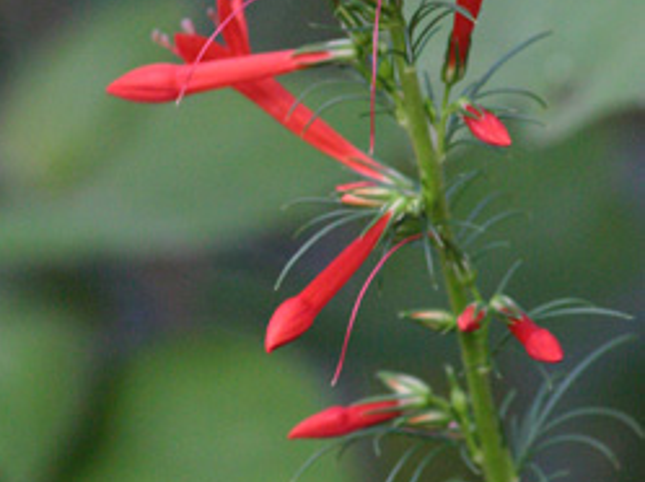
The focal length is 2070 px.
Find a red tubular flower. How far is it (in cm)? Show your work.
Position in the image: (260, 86)
Edge pixels: (180, 32), (384, 180)
Apparent size = √((384 - 180)² + (180 - 32)²) = 252 px
Physical size ≈ 3.0 cm
Depth = focal length · physical size / apparent size = 2070 · 3.0 / 252 = 24.6 cm
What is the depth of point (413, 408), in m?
0.25
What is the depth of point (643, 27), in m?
0.33
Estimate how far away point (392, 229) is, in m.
0.24
